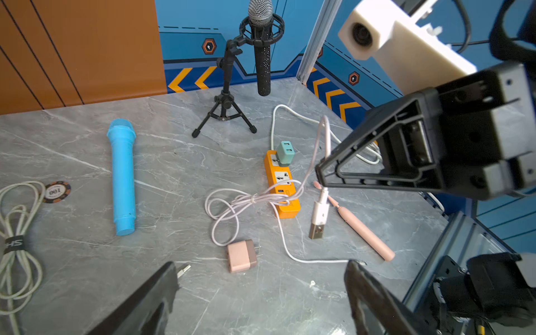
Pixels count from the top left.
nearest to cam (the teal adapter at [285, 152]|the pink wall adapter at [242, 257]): The pink wall adapter
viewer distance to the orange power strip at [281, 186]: 42.1 cm
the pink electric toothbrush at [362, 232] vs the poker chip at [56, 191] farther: The pink electric toothbrush
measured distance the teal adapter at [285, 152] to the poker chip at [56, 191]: 42.5 cm
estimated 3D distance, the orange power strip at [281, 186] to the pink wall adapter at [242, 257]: 16.4 cm
